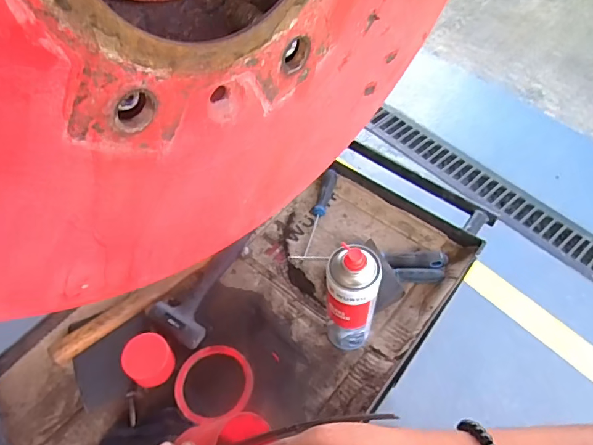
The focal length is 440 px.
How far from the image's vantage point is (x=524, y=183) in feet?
6.43

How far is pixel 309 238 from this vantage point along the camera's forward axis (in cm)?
76.7

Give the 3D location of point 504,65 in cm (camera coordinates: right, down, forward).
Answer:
(105.4, -79.5, 221.2)

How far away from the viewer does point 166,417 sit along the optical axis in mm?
606

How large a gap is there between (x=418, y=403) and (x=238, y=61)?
1.37 metres

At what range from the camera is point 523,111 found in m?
2.02

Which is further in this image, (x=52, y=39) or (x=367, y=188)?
(x=367, y=188)

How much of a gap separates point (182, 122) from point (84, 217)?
4.8cm

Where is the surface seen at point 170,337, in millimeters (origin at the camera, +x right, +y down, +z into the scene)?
(-191, 174, 661)

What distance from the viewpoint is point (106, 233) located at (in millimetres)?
166

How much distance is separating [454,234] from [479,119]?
1510mm

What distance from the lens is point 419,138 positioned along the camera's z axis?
76.67 inches

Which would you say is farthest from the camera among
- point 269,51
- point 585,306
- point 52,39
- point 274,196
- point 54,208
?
point 585,306

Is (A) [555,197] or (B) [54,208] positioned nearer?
(B) [54,208]

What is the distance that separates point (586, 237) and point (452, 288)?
1.24 metres

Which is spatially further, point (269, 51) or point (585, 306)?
point (585, 306)

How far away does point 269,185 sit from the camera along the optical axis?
0.22m

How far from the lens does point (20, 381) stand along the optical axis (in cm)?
63.8

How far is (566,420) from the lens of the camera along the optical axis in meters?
1.27

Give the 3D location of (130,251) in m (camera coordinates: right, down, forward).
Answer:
(-0.069, 0.012, 0.182)

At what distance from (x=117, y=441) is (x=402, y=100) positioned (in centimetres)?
187.3

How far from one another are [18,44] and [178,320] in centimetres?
59.1

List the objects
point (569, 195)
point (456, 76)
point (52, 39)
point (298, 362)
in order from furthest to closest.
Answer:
point (456, 76) > point (569, 195) > point (298, 362) > point (52, 39)
